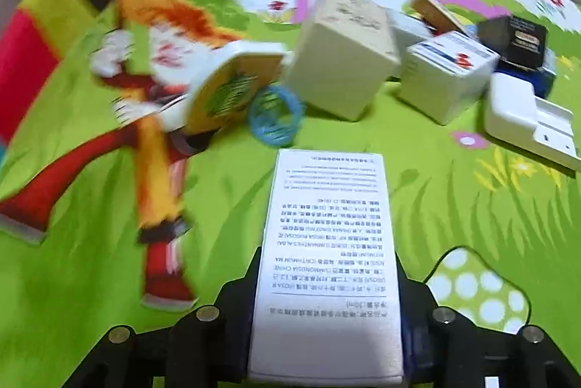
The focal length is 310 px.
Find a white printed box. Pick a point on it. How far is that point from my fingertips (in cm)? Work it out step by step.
Where the fingertips would meet: pixel (324, 254), depth ~ 13.1 cm
White printed box: pixel (329, 254), depth ~ 9.1 cm
Ahead = object depth - fingertip depth = 9.1 - 13.1 = -4.0 cm
Right of the fingertips ~ 0.2 cm
Down from the fingertips ~ -1.1 cm
Total distance = sqrt(ahead**2 + right**2 + down**2) = sqrt((-4.0)**2 + 0.2**2 + (-1.1)**2) = 4.2 cm
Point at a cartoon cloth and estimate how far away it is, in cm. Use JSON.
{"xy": [555, 229], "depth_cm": 13.6}
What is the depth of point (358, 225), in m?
0.098
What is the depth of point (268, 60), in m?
0.141
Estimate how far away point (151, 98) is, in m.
0.179
